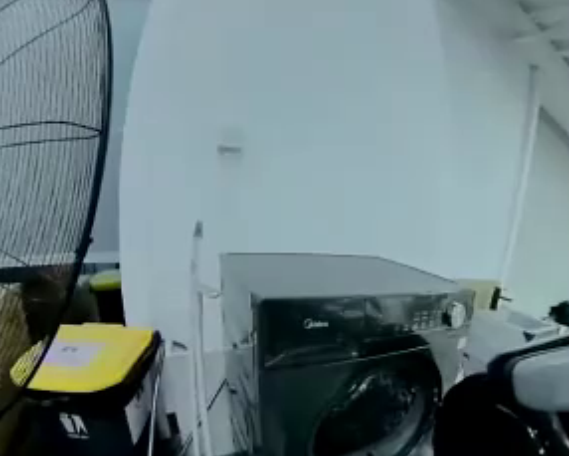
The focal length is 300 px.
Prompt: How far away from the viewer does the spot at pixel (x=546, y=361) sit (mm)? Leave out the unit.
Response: 85

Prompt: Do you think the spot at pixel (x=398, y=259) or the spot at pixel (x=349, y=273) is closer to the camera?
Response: spot at pixel (x=349, y=273)

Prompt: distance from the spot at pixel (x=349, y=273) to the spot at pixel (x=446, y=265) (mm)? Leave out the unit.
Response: 1180

